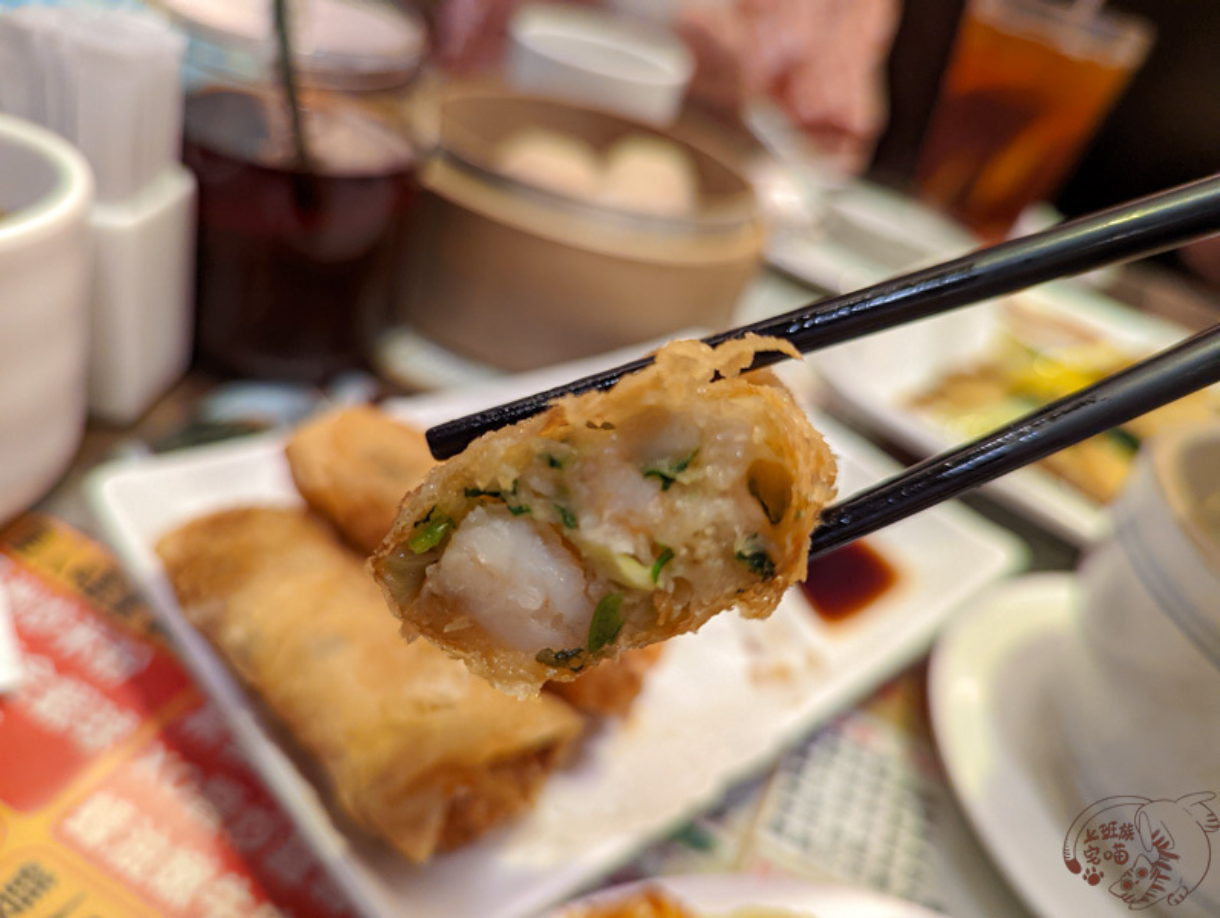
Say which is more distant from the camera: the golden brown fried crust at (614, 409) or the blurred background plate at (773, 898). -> the blurred background plate
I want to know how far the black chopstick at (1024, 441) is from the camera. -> 12.1 centimetres
